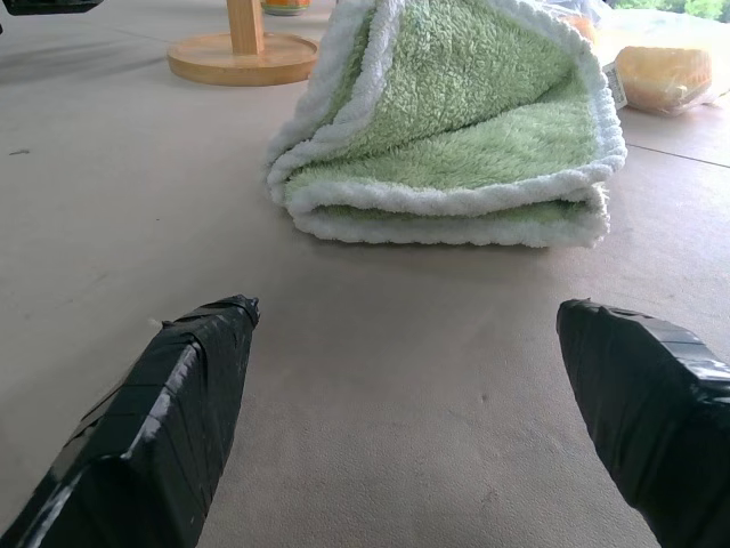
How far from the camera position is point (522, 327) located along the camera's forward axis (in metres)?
0.14

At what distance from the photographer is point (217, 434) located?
0.253 ft

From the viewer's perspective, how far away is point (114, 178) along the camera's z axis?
201 mm

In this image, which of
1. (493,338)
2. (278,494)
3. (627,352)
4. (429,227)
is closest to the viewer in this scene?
(627,352)

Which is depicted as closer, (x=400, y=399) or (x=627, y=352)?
(x=627, y=352)

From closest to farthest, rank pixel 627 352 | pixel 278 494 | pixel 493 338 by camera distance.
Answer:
pixel 627 352
pixel 278 494
pixel 493 338

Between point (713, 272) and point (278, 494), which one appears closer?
point (278, 494)

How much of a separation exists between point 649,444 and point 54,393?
0.13 m

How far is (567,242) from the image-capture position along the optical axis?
16.5 cm

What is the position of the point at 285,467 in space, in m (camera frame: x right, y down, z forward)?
(-0.016, 0.043, 0.101)

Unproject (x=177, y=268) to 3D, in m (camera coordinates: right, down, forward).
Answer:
(-0.062, -0.002, 0.153)

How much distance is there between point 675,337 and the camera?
0.07 metres

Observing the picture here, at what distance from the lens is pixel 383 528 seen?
92 millimetres

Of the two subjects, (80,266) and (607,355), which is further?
(80,266)

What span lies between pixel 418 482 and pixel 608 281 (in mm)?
106

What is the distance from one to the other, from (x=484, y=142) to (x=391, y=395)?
0.350 ft

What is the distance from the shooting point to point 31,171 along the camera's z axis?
0.669 ft

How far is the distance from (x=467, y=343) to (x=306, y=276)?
0.186 ft

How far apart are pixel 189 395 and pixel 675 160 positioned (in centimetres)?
28.5

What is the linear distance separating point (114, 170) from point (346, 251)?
0.12 meters

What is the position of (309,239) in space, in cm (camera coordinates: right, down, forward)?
(-1.8, -1.3, 17.0)

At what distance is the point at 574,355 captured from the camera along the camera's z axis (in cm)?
9.2

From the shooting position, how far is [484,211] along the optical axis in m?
0.16
